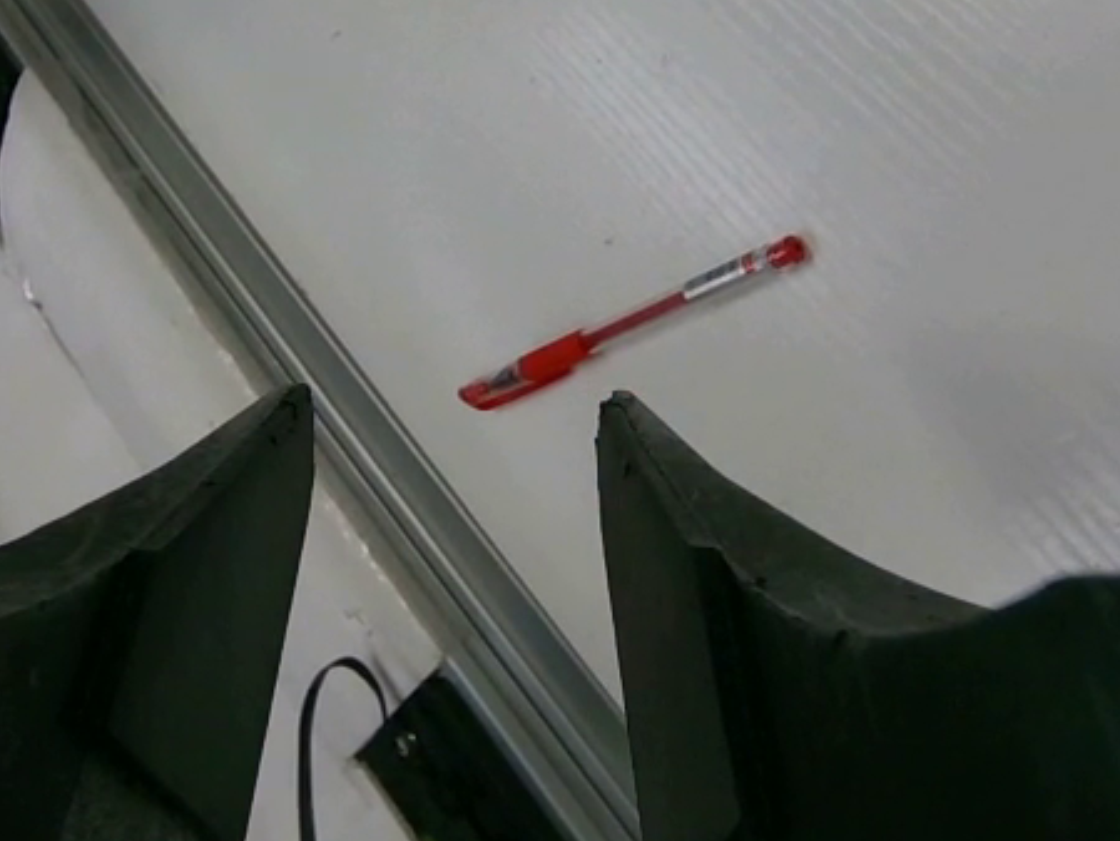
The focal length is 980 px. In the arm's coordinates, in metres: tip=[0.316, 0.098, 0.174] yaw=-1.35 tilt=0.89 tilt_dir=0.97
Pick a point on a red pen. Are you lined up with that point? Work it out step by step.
Red pen: pixel (548, 364)
Spot straight below the gripper: (849, 237)
Gap right in the picture ≈ -0.099 m
Gap up in the picture ≈ -0.060 m
Picture right, in the arm's axes = (cos(yaw), sin(yaw)) = (cos(-1.35), sin(-1.35)) = (0.219, -0.976)
Picture up, in the arm's axes = (-sin(yaw), cos(yaw)) = (0.976, 0.219)
Move = gap right * picture right + gap up * picture up = -0.099 * (0.219, -0.976) + (-0.060) * (0.976, 0.219) = (-0.080, 0.083) m
Goal = tip + move = (0.316, 0.098) + (-0.080, 0.083) = (0.236, 0.181) m
Distance to move = sqrt((-0.080)^2 + 0.083^2) = 0.115 m
Lined up (within 0.02 m)? 0.115 >= 0.02, so no
